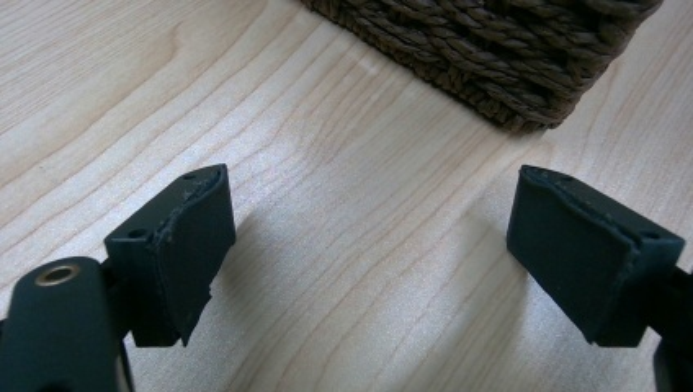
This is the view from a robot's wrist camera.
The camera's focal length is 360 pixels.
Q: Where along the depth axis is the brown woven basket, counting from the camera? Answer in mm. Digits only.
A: 101
